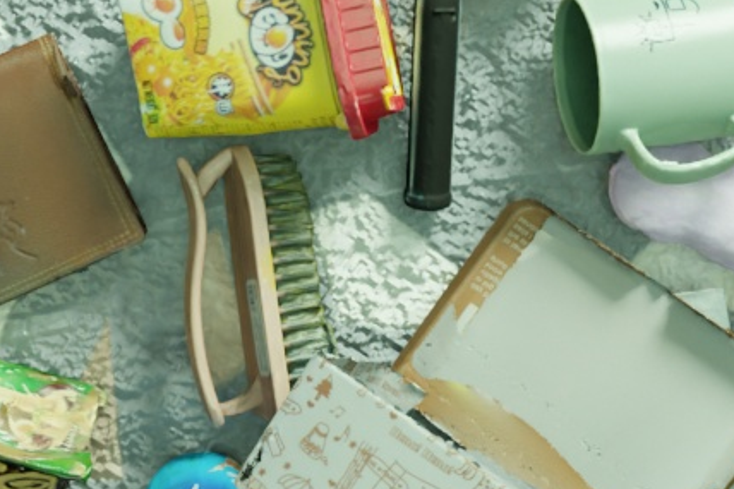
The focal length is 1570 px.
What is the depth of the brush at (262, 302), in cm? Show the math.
Opposite edges: (228, 147), (271, 414)
Actual size across the view: about 14.1 cm
Apparent size = sqrt((271 - 228)^2 + (414 - 147)^2) = 270 px
Depth = focal length * actual size / apparent size = 1570 * 14.1 / 270 = 82.0 cm
